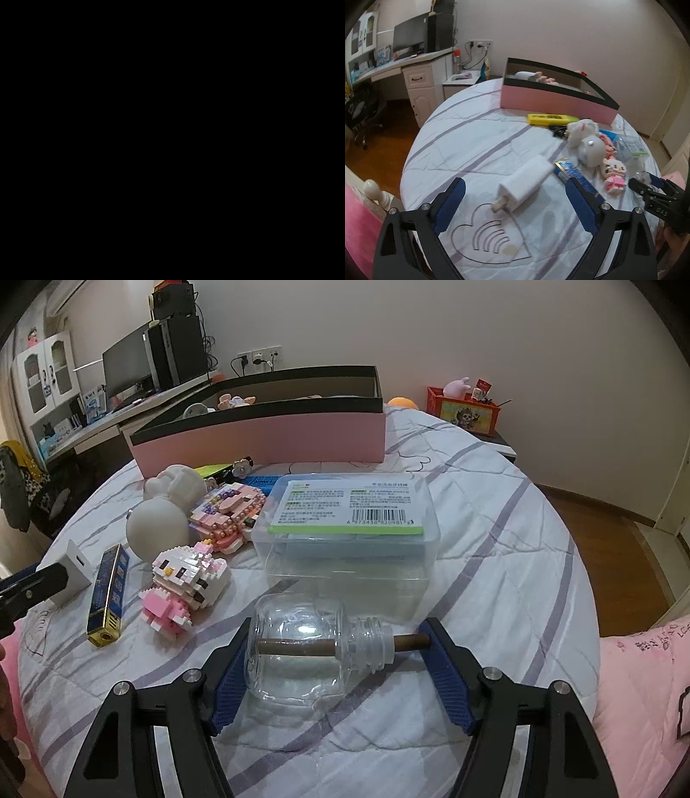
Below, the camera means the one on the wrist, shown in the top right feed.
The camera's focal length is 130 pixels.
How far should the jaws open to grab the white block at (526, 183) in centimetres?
It's about 2.4 cm across.
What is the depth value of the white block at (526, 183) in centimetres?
Maybe 10.3 cm.
